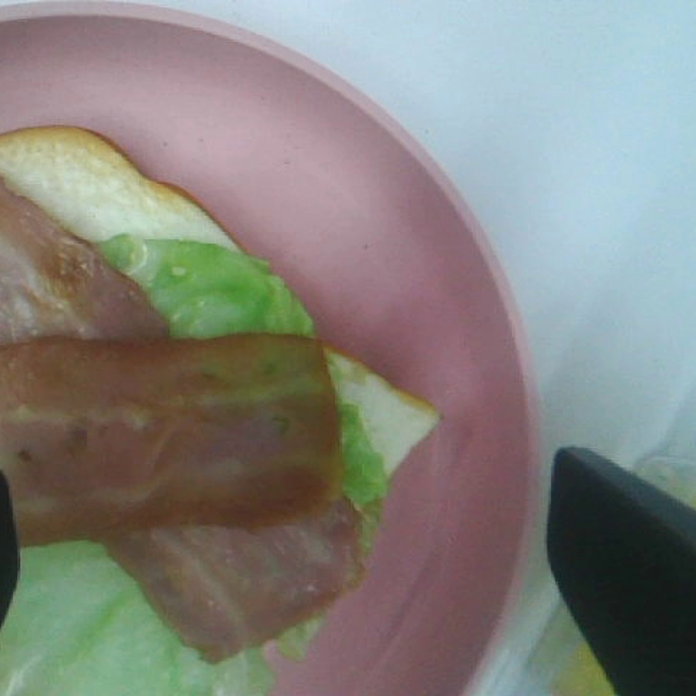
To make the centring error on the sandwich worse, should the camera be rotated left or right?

Right.

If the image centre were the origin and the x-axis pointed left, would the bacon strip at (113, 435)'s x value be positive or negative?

Positive.

